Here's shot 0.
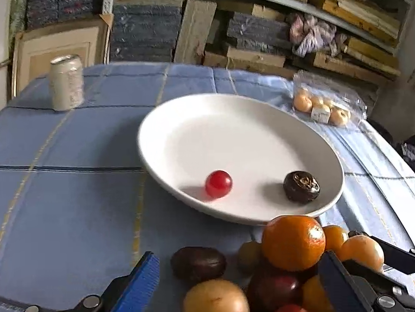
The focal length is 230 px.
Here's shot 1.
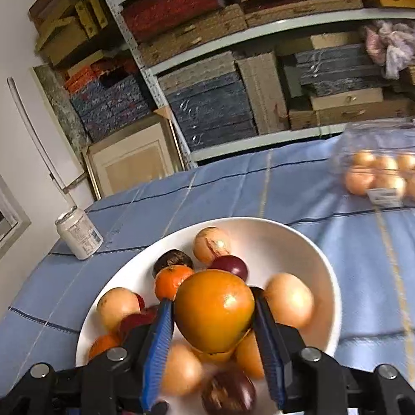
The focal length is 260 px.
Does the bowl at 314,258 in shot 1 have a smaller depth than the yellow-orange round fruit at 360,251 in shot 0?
no
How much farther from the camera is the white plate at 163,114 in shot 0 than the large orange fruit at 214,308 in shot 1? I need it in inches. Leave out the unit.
7.0
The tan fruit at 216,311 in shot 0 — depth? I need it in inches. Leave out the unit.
5.1
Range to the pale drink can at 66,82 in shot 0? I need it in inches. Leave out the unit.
10.4
